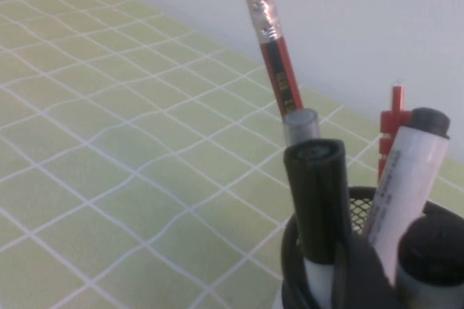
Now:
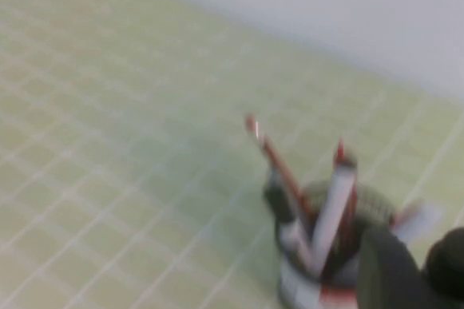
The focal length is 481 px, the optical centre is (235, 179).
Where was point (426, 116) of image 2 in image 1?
[442, 185]
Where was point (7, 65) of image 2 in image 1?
out of view
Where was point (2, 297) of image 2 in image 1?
out of view
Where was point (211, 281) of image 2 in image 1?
out of view
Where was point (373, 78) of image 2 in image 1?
[369, 132]
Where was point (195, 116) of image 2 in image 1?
[125, 121]
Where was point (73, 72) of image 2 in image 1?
out of view
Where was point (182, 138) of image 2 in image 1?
[98, 143]
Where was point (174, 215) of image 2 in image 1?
[52, 247]
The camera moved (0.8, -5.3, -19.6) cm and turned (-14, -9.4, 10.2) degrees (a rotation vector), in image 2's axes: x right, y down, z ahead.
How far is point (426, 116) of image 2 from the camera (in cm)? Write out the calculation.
Match in image 1: (442, 185)
Lens distortion: small
With the camera's turn undone = (442, 185) rotated by (14, 9.4, -10.2) degrees = (540, 11)
Parallax in x = 540 - 426 = 114 px
Pixels from centre = 540 - 235 = 305 px
Depth = (focal length × move right - pixels from centre × move ahead) / parallax = (481 × 0.8 - 305 × (-19.6)) / 114 = (384.8 - (-5978)) / 114 = 6362.8 / 114 = 55.8 cm
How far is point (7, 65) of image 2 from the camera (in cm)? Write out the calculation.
Match in image 1: out of view, so can't triangulate
Depth by eye ≈ 64.7 cm
